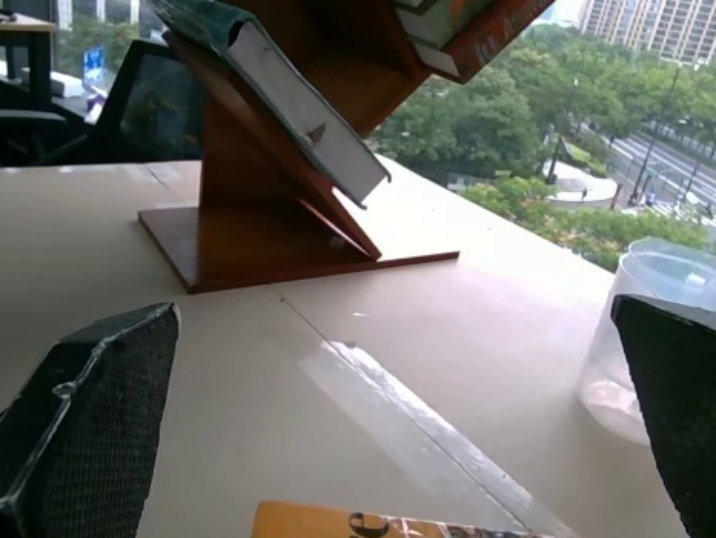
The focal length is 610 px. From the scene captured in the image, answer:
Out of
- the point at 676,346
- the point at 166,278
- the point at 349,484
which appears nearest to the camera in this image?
the point at 676,346

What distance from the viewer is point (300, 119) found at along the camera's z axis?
0.41 meters

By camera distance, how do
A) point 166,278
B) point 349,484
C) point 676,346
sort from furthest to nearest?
point 166,278 → point 349,484 → point 676,346

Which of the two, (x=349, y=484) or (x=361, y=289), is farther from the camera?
(x=361, y=289)

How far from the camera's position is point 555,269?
616 millimetres

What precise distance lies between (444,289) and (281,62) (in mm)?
245

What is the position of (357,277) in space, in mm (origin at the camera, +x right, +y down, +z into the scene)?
(-1, 7, 520)

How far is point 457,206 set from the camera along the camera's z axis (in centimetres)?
73.7

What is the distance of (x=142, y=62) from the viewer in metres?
1.12

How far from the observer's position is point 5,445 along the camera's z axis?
0.06 m

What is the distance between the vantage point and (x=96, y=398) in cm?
7.1

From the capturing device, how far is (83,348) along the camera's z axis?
0.07 m

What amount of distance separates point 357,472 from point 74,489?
273 mm

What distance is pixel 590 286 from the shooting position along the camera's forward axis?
59.8cm

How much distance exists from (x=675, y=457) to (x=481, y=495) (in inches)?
9.93

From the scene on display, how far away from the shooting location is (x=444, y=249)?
1.973 ft

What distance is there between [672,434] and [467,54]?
0.41 meters

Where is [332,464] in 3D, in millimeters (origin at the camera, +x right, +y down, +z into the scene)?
(-14, 104, 325)

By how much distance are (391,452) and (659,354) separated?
26.6 centimetres

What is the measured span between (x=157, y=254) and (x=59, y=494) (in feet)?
1.52

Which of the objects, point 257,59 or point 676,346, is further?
point 257,59

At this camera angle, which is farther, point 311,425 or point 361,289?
point 361,289

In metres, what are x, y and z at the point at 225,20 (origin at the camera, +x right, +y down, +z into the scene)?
(-0.078, -0.145, 0.348)
